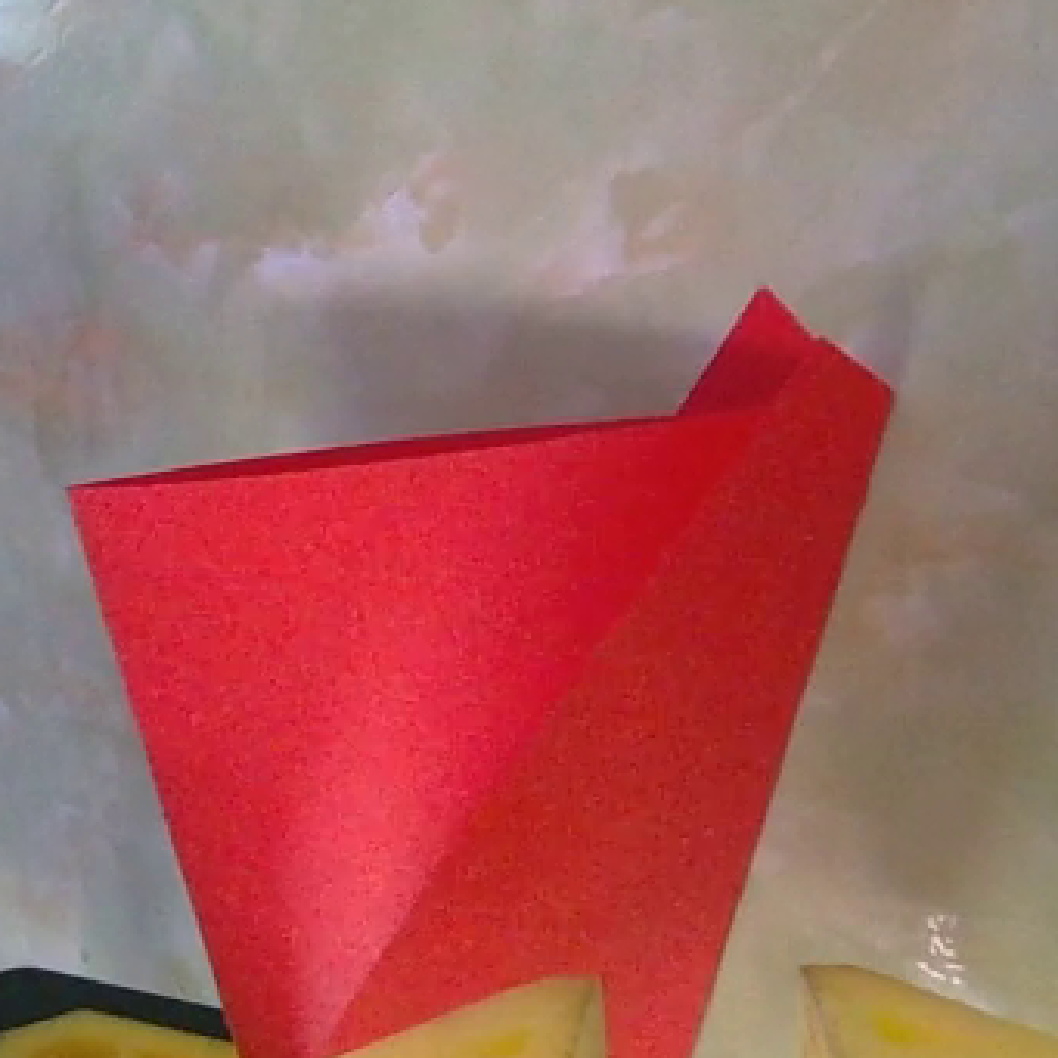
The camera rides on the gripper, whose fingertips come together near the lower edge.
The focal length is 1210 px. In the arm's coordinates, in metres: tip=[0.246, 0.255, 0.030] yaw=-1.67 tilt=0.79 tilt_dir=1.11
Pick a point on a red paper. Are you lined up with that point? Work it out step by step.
Red paper: at (463, 690)
Going straight down, the gripper lands at: (843, 938)
Gap right in the image: about -0.030 m
Gap up in the image: about 0.021 m
Image right, in the arm's axes = (cos(yaw), sin(yaw)) = (cos(-1.67), sin(-1.67)) = (-0.099, -0.995)
Image up, in the arm's axes = (-sin(yaw), cos(yaw)) = (0.995, -0.099)
Move = gap right * image right + gap up * image up = -0.030 * (-0.099, -0.995) + 0.021 * (0.995, -0.099) = (0.024, 0.028) m
Target = tip + move = (0.246, 0.255) + (0.024, 0.028) = (0.270, 0.283) m
Distance to move = sqrt(0.024^2 + 0.028^2) = 0.037 m
Lined up (within 0.02 m)? 0.037 >= 0.02, so no
